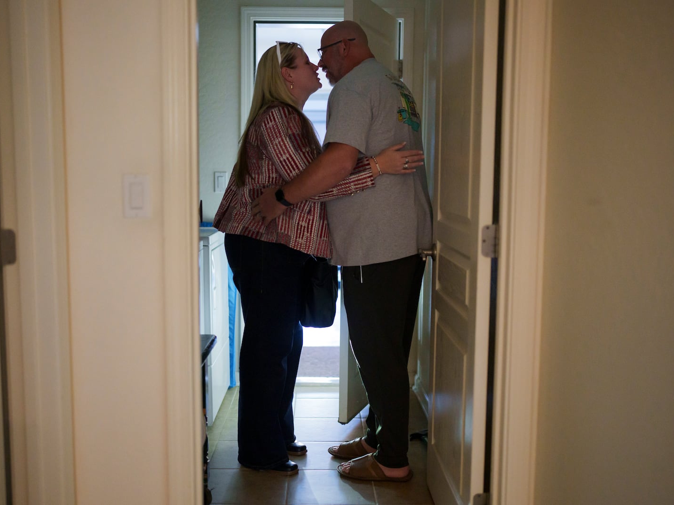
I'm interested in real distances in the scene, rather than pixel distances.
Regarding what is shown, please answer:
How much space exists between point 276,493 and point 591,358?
139cm

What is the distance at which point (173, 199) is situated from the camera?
1.38 meters

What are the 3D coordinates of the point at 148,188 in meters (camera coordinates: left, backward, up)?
(0.44, -1.39, 0.15)

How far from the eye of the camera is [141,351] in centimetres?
143

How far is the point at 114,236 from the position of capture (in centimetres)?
140

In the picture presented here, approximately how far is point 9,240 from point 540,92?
4.20 feet

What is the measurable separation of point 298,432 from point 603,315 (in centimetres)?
184

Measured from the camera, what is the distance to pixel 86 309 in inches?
55.5

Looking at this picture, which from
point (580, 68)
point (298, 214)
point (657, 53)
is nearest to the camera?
point (657, 53)

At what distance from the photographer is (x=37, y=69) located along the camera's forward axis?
4.31 ft

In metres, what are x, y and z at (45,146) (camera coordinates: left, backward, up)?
(0.66, -1.33, 0.24)

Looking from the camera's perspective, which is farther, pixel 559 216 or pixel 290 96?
pixel 290 96

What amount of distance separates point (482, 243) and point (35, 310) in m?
1.10

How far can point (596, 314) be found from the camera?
4.00 ft

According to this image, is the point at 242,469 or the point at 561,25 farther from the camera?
the point at 242,469

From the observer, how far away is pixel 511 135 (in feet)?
4.71

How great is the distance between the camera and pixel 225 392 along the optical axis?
10.4 feet

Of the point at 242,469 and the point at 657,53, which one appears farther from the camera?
the point at 242,469

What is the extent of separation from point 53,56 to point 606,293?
4.24ft

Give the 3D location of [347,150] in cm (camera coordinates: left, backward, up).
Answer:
(-3, -191, 33)

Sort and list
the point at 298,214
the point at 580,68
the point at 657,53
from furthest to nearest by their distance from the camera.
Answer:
the point at 298,214 > the point at 580,68 > the point at 657,53

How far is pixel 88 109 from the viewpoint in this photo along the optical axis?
53.8 inches

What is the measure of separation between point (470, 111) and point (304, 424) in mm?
1782
